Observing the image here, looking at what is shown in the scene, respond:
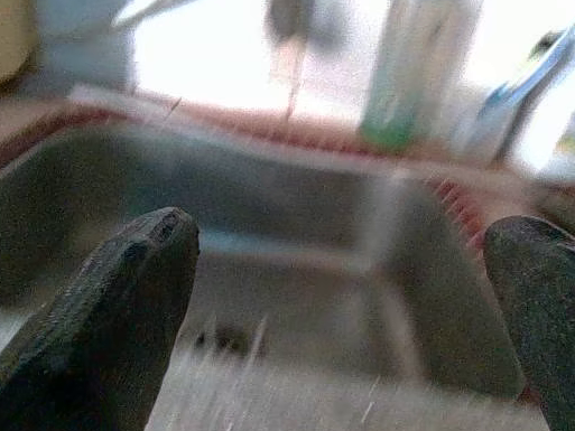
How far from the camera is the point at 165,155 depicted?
491mm

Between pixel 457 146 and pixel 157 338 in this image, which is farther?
pixel 457 146

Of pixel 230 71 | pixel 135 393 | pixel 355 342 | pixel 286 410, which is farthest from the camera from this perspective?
pixel 230 71

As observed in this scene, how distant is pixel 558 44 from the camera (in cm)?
41.3

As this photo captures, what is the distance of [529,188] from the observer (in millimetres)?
467

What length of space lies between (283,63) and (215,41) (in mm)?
82

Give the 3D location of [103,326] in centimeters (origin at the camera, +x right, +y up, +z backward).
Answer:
(-2.5, -1.5, -6.3)

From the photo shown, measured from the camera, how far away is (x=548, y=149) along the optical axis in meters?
0.493

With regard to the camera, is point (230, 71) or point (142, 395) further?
point (230, 71)

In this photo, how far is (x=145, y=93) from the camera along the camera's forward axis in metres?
0.536

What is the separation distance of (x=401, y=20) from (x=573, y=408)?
0.447 meters

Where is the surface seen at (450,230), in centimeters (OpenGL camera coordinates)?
(15.5, -1.3, -42.5)

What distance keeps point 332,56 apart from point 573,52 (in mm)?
258

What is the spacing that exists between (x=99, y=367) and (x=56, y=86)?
0.517 meters

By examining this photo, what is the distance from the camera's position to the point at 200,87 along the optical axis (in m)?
0.546

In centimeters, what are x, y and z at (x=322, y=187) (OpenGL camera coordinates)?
(3.9, 3.3, -50.1)

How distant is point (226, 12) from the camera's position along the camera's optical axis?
500 millimetres

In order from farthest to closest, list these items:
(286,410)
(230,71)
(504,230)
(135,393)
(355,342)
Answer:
(230,71)
(355,342)
(286,410)
(504,230)
(135,393)

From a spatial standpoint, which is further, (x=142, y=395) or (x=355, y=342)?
(x=355, y=342)

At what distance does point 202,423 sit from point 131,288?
4.76 inches

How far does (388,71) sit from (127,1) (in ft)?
0.993

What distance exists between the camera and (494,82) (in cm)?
52.9

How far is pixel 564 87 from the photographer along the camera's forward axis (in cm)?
47.2
